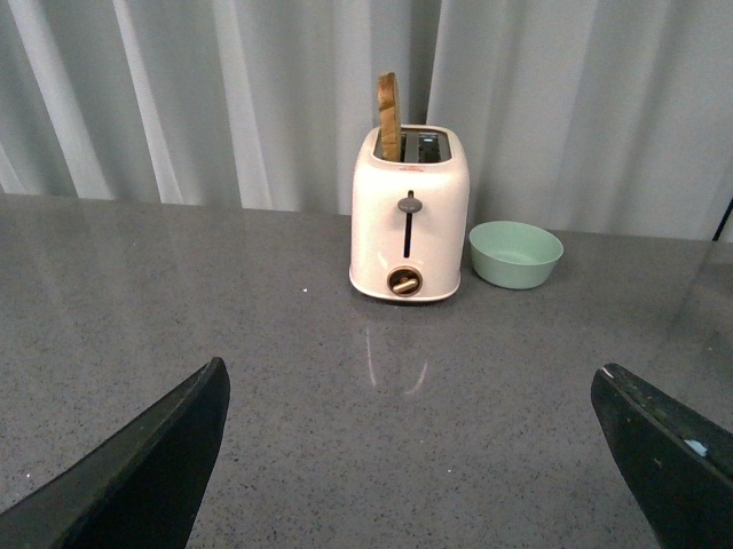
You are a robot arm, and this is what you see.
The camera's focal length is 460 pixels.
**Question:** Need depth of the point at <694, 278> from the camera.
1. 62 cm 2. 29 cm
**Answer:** 1. 62 cm

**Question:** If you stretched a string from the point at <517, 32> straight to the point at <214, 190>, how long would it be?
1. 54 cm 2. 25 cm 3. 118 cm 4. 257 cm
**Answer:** 1. 54 cm

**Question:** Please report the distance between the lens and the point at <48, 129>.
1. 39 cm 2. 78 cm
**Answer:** 2. 78 cm

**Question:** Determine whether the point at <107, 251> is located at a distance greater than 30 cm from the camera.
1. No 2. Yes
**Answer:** 2. Yes

